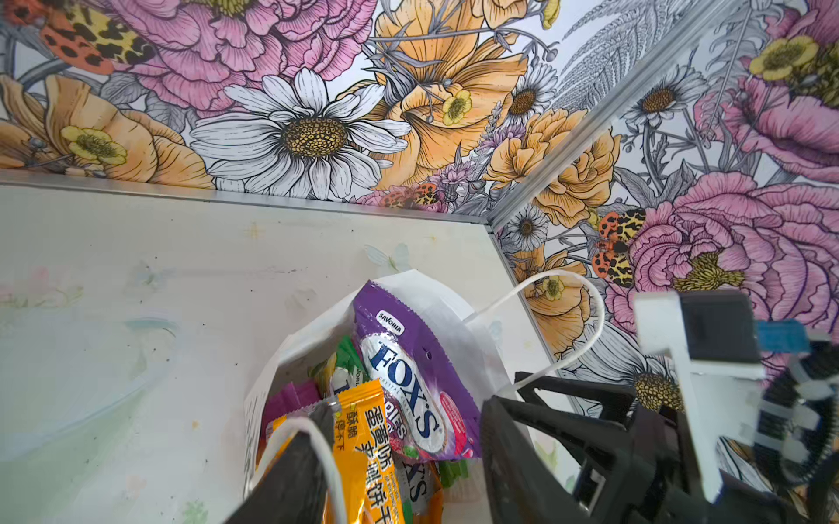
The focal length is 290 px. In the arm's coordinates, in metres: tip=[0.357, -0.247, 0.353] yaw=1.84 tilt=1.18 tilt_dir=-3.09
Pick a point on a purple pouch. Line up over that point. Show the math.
Purple pouch: at (429, 405)
Going straight down, the gripper lands at: (271, 475)
Gap right in the image: about 0.072 m
Gap up in the image: about 0.032 m
Image right, in the arm's axes = (cos(yaw), sin(yaw)) = (cos(1.84), sin(1.84)) = (-0.266, 0.964)
Image up, in the arm's axes = (-sin(yaw), cos(yaw)) = (-0.964, -0.266)
Move = gap right * image right + gap up * image up = 0.072 * (-0.266, 0.964) + 0.032 * (-0.964, -0.266) = (-0.050, 0.061) m
Goal = tip + move = (0.357, -0.247) + (-0.050, 0.061) = (0.307, -0.186) m
Distance to move = sqrt((-0.050)^2 + 0.061^2) = 0.079 m
Lined up to begin with (within 0.02 m)? 0.079 >= 0.02, so no
